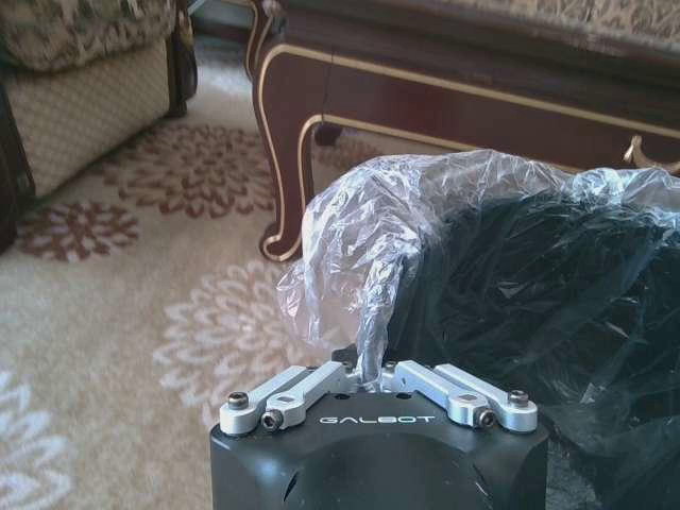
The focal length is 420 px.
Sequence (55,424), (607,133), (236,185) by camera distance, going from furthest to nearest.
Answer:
(236,185) → (607,133) → (55,424)

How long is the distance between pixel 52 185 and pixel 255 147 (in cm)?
59.1

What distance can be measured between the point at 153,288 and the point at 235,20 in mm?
2109

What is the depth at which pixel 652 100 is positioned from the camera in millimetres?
614

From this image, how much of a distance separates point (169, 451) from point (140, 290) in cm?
31.1

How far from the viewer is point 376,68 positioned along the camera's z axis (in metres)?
0.63

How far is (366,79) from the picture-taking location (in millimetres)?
640

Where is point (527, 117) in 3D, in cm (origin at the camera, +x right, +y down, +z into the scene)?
(28.9, -22.3, 64.9)

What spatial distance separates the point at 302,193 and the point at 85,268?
0.41 meters

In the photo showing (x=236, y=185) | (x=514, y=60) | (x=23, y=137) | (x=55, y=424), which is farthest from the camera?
(x=236, y=185)

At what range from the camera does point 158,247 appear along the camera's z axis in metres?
0.83

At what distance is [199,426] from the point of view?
55.0 cm

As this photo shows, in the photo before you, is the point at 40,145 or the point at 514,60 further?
the point at 40,145

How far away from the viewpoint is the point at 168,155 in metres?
1.14

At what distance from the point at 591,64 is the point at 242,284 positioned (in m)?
0.66

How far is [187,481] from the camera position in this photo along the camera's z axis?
0.49 metres

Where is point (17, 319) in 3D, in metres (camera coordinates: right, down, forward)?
(-0.492, 0.090, 0.626)

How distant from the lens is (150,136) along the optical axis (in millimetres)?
1207

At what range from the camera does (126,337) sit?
641 mm

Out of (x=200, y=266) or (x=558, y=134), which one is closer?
(x=558, y=134)

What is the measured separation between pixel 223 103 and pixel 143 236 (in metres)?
0.88

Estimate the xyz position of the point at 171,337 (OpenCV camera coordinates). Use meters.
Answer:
(-0.270, 0.122, 0.658)
